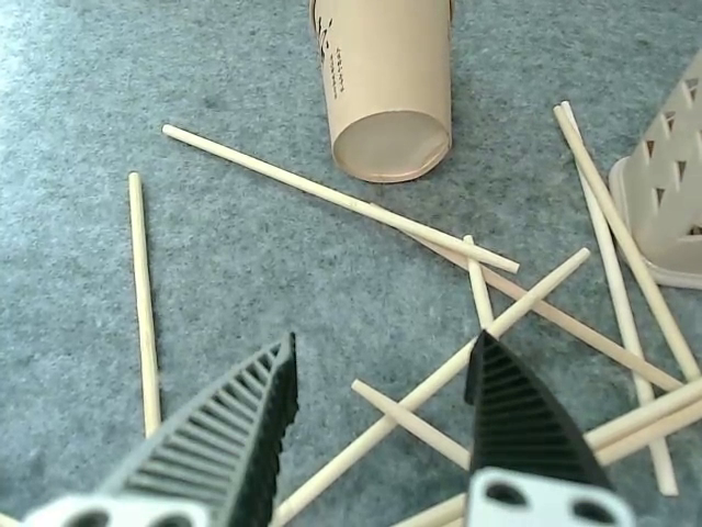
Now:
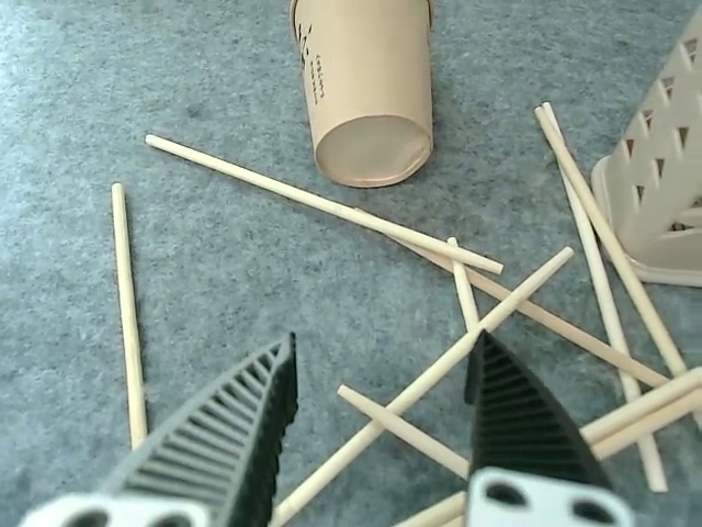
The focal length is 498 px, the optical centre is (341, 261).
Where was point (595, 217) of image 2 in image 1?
[612, 218]
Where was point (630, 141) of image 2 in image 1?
[650, 142]
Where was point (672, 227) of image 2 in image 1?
[691, 231]
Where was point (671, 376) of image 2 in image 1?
[685, 380]
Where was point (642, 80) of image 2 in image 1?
[662, 81]
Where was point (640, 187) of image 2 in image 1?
[659, 189]
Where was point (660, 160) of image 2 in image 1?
[682, 163]
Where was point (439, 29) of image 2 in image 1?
[458, 24]
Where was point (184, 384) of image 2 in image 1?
[198, 374]
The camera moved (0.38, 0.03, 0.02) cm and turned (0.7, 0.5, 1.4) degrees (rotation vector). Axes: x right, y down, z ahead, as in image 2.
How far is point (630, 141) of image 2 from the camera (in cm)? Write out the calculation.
Same point in image 1: (650, 142)
Lens distortion: small
Corrected for the turn = (650, 142) rotated by (-0.7, -0.5, -1.4) degrees = (640, 142)
Disparity in x = 640 - 630 = 10 px
Pixels from centre = 640 - 341 = 299 px
Depth = (focal length · move right - pixels from centre · move ahead) / disparity = (498 · 0.38 - 299 · 0.02) / 10 = (189.24 - 5.98) / 10 = 183.26 / 10 = 18.3 cm
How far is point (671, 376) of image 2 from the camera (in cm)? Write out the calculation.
Same point in image 1: (685, 380)
Lens distortion: small
Corrected for the turn = (685, 380) rotated by (-0.7, -0.5, -1.4) degrees = (682, 377)
Disparity in x = 682 - 671 = 11 px
Pixels from centre = 682 - 341 = 341 px
Depth = (focal length · move right - pixels from centre · move ahead) / disparity = (498 · 0.38 - 341 · 0.02) / 11 = (189.24 - 6.82) / 11 = 182.42 / 11 = 16.6 cm
